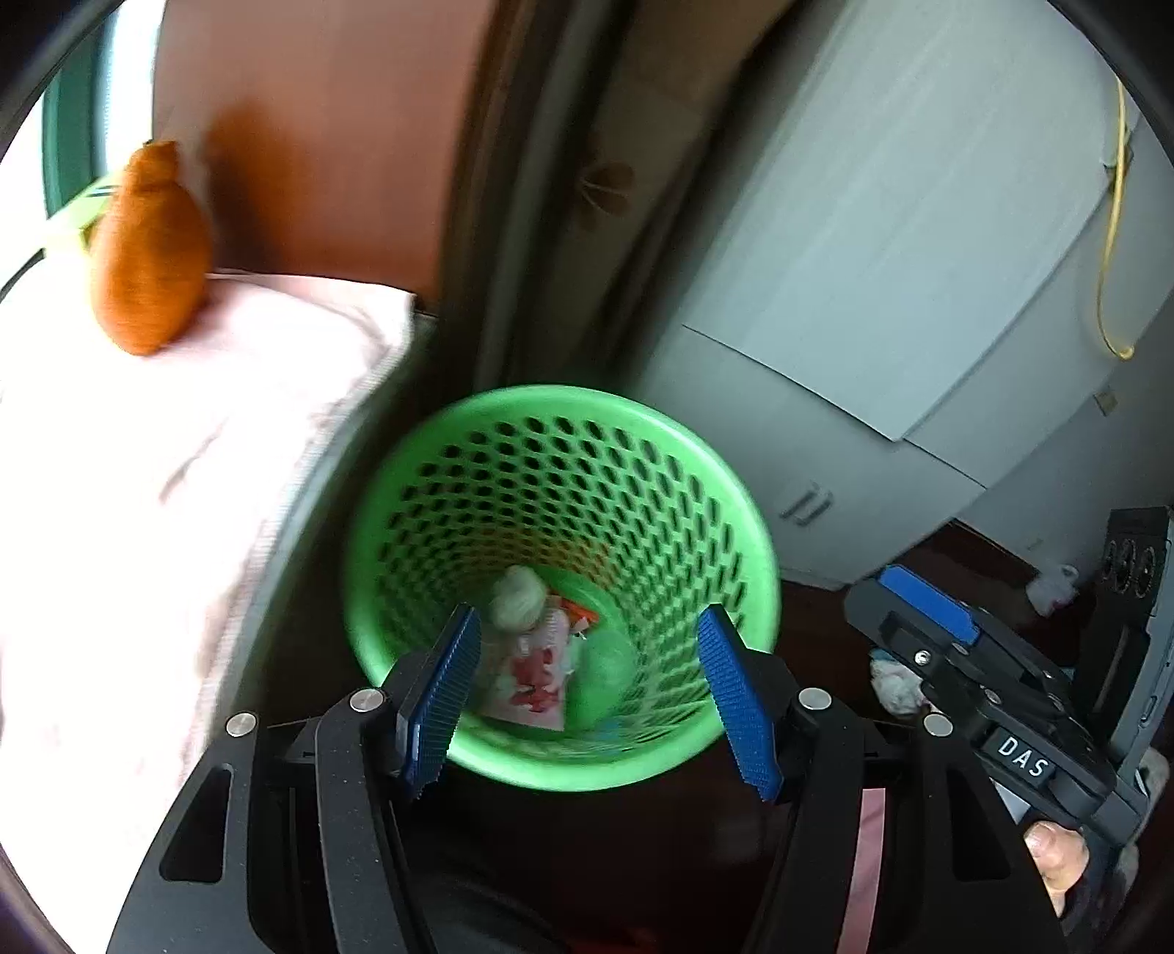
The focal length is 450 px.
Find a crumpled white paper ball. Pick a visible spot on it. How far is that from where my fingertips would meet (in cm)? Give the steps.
Where the fingertips would meet: pixel (584, 617), depth ≈ 13.1 cm
Crumpled white paper ball: pixel (519, 599), depth ≈ 39.9 cm
Forward = object depth − fingertip depth = 39.9 − 13.1 = 26.8 cm
Right of the fingertips ≈ -6.0 cm
Down from the fingertips ≈ 5.6 cm
Straight-line distance = √(forward² + right² + down²) = √(26.8² + (-6.0)² + 5.6²) = 28.0 cm
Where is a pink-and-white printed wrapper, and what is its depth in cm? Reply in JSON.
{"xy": [531, 678], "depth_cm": 40.3}
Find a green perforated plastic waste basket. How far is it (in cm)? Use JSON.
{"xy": [439, 470], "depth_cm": 31.8}
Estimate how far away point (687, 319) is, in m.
0.49
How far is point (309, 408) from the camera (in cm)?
20.3
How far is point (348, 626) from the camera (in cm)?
20.9
